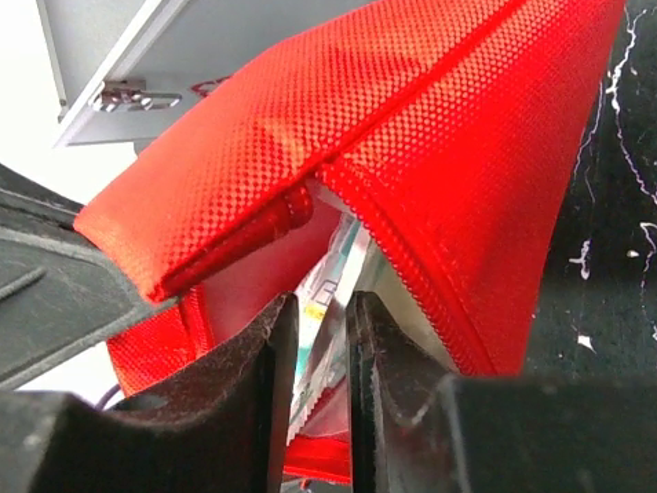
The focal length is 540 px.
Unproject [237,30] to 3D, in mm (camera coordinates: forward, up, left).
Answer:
(236, 94, 39)

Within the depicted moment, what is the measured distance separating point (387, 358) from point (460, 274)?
2.0cm

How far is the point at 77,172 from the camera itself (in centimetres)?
58.9

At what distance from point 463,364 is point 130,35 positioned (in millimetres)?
190

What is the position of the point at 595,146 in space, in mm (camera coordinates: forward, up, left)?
(198, 37, -100)

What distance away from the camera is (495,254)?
4.22 inches

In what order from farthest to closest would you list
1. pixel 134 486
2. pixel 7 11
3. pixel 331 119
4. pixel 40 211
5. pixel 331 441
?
pixel 7 11 > pixel 331 441 > pixel 40 211 > pixel 331 119 > pixel 134 486

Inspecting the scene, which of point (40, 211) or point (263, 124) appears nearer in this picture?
point (263, 124)

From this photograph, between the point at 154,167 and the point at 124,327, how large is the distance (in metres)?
0.053

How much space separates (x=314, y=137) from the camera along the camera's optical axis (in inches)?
3.43

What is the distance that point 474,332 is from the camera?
0.348ft

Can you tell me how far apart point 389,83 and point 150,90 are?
0.749 feet

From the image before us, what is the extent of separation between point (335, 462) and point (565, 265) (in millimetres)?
122

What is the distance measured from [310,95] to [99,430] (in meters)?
0.066

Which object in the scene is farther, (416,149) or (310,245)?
(310,245)

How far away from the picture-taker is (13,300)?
0.146 metres

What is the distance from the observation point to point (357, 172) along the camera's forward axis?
0.086 metres

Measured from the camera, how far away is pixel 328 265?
0.150 m

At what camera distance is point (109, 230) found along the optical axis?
3.81 inches

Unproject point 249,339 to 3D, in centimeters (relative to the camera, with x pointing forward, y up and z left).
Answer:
(10.7, -1.8, 1.5)

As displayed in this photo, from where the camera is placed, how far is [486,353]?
0.113 metres

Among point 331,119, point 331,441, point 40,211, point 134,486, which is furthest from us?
point 331,441

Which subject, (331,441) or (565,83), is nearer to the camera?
(565,83)
